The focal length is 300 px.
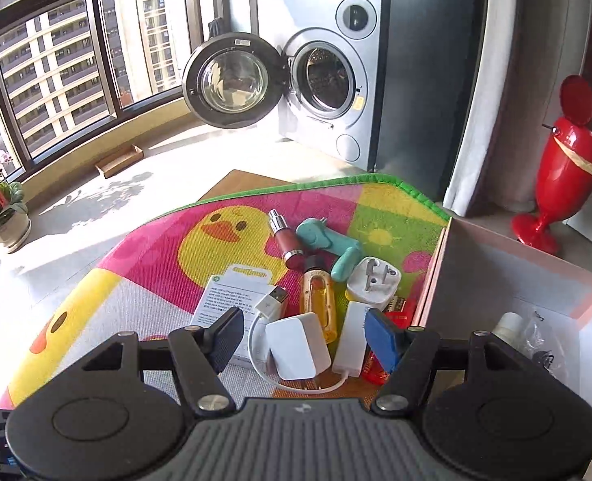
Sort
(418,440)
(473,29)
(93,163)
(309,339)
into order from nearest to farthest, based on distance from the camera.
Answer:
1. (418,440)
2. (309,339)
3. (473,29)
4. (93,163)

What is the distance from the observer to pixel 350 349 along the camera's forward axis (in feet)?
0.708

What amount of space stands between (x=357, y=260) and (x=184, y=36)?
215.4 cm

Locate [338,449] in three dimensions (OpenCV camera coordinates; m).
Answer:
(0.007, 0.037, 0.044)

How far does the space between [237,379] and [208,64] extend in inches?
55.89

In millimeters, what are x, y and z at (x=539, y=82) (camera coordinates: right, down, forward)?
(911, -600, 743)

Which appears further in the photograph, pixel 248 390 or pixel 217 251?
pixel 217 251

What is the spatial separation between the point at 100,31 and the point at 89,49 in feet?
0.672

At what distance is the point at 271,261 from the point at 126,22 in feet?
7.179

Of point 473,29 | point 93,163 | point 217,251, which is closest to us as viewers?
point 217,251

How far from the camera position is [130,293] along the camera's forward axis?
0.887ft

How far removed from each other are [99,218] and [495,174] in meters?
1.845

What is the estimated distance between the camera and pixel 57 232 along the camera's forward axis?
1.200 meters

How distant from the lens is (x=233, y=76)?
147.5 centimetres

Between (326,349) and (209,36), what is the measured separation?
1.973 m

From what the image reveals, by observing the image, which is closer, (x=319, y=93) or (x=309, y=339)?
(x=309, y=339)

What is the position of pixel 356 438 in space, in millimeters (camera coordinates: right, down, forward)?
(11, 36, 46)

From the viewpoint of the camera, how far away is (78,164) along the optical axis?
1.476m

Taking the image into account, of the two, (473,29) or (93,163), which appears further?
(93,163)

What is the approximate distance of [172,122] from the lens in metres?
1.838

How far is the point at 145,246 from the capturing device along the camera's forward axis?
320 mm

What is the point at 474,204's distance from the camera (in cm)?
116.0

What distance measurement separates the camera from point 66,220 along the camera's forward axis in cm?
125.6
